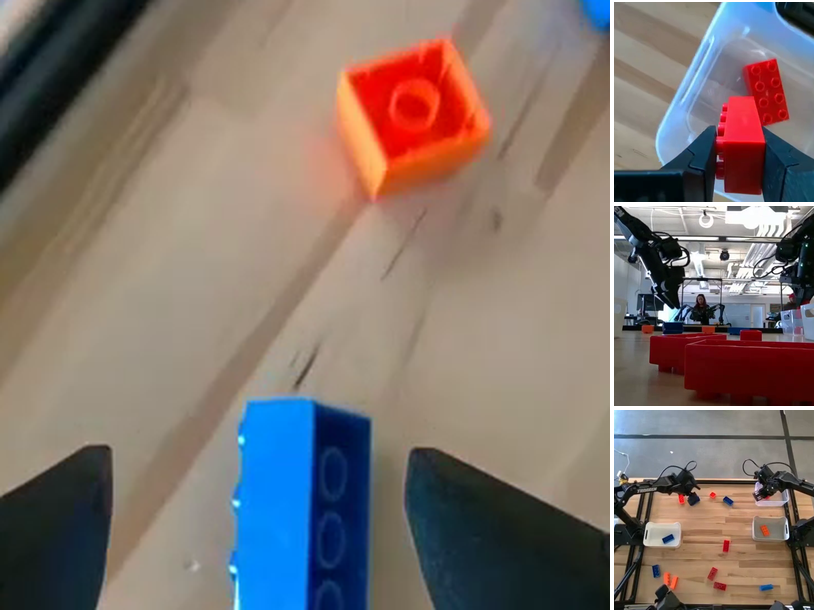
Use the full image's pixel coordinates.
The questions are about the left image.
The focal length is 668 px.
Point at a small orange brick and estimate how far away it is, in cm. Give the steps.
Position in the image: (413, 114)
Endpoints: (346, 139), (478, 93)
Span in pixels = sqrt((478 - 346)**2 + (139 - 93)**2) = 140 px
Real span ~ 3.7 cm
Depth = focal length * real span / span in pixels = 668 * 3.7 / 140 = 17.7 cm
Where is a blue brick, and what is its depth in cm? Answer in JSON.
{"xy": [300, 539], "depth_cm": 14.9}
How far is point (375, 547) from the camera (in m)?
0.181
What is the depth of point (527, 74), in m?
0.205
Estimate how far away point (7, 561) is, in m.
0.068
